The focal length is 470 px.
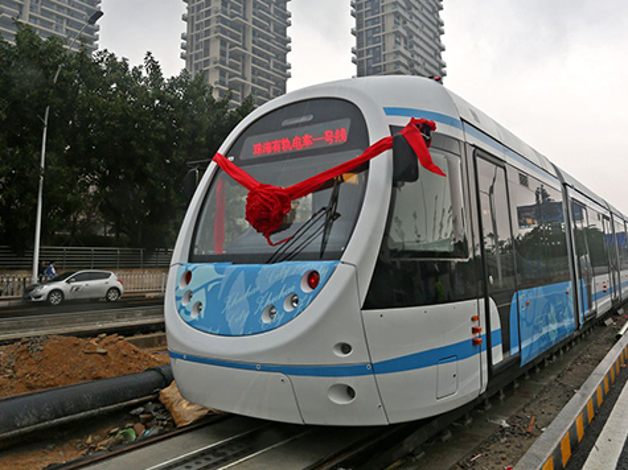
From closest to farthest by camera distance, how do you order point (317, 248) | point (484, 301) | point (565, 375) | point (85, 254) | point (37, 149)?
point (317, 248)
point (484, 301)
point (565, 375)
point (37, 149)
point (85, 254)

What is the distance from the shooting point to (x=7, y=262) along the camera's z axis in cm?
2419

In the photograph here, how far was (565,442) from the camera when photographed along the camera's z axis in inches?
142

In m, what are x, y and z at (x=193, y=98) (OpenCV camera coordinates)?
(-7.09, -8.11, 28.20)

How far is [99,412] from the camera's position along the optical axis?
4.74 meters

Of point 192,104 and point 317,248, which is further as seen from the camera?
point 192,104

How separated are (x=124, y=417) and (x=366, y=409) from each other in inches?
119

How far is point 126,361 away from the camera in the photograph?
712 centimetres

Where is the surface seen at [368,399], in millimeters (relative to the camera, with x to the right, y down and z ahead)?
(379, 1143, 3238)

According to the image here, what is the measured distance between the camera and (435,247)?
370cm

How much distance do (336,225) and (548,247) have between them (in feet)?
13.7

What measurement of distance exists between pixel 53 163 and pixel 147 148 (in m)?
5.05

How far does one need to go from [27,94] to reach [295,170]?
22.1 m

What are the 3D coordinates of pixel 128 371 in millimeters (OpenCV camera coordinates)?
(-2626, 1949, 6834)

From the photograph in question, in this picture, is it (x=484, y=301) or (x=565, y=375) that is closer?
(x=484, y=301)

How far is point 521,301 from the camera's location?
4980 millimetres

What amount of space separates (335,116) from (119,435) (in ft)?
11.9

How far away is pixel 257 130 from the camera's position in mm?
4483

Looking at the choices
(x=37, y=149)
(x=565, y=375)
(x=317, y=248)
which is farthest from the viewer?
(x=37, y=149)

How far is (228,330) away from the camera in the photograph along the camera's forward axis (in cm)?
351

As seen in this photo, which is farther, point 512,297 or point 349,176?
point 512,297

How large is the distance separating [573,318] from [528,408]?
2636mm

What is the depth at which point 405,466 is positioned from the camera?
11.9ft
